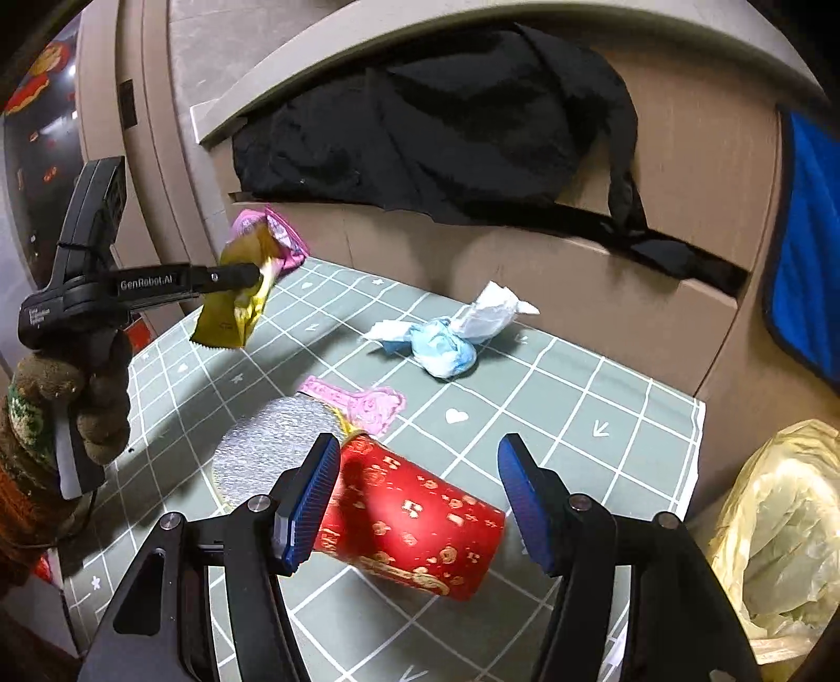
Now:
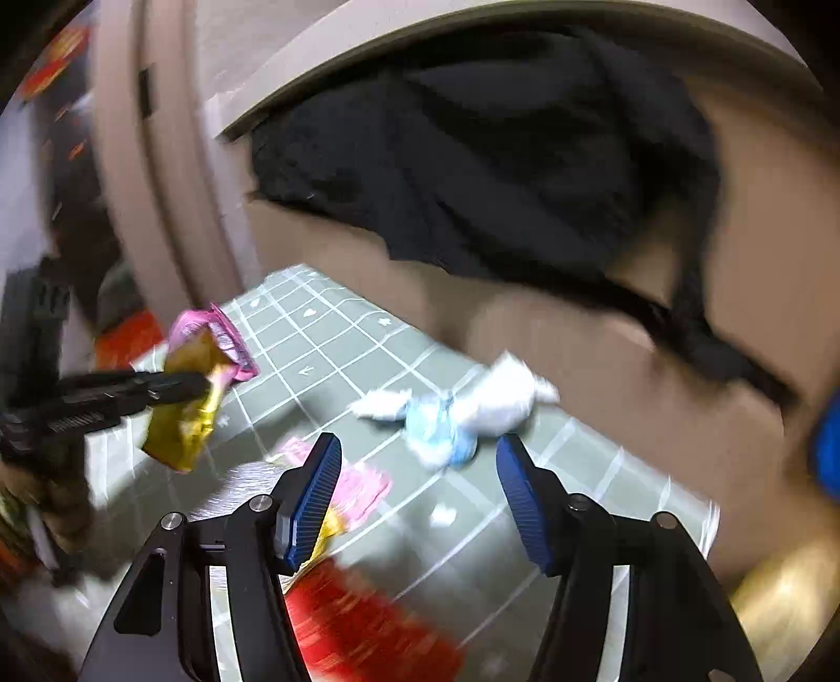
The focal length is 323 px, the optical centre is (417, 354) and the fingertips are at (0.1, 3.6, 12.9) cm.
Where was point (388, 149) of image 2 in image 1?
[377, 129]
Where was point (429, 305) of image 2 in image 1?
[417, 261]
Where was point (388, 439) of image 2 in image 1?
[397, 365]
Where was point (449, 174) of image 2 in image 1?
[428, 143]
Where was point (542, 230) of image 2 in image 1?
[505, 175]
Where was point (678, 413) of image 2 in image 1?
[641, 303]
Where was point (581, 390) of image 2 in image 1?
[556, 304]
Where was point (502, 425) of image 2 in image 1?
[495, 331]
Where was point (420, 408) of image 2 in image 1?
[423, 328]
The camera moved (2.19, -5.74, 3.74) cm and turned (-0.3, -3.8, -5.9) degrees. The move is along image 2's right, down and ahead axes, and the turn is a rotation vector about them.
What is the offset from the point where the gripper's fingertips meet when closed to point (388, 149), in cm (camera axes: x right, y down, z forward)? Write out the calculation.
In image 1: (377, 129)
Lens distortion: large, but it mostly cancels out here
Without the rotation = (377, 129) rotated by (0.3, 3.8, 5.9) degrees = (422, 125)
Shift in x = 422 - 388 = 34 px
Pixels from centre = 422 - 417 = 5 px
Depth = (focal length * move right - pixels from centre * move ahead) / shift = (323 * 2.19 - 5 * 3.74) / 34 = (707.37 - 18.7) / 34 = 688.67 / 34 = 20.3 cm
Right of the camera ≈ -2.1 cm
Down from the camera ≈ -15.1 cm
Offset = (right, down, depth) - fingertips = (-2.1, -15.1, 20.3) - (0.1, 3.6, 12.9) = (-2.2, -18.7, 7.4) cm
Between the fingers? no
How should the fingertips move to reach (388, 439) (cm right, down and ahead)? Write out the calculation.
In image 1: (397, 365)
Lens distortion: small
Without the rotation = (397, 365) rotated by (0.3, 3.8, 5.9) degrees = (417, 362)
Shift in y = 362 - 439 = -77 px
Pixels from centre = 362 - 354 = 8 px
Depth = (focal length * move down - pixels from centre * move ahead) / shift = (323 * (-5.74) - 8 * 3.74) / (-77) = (-1854.02 - 29.92) / (-77) = -1883.94 / (-77) = 24.5 cm
Right of the camera ≈ -2.3 cm
Down from the camera ≈ 6.6 cm
Offset = (right, down, depth) - fingertips = (-2.3, 6.6, 24.5) - (0.1, 3.6, 12.9) = (-2.4, 3.0, 11.6) cm
Between the fingers? no
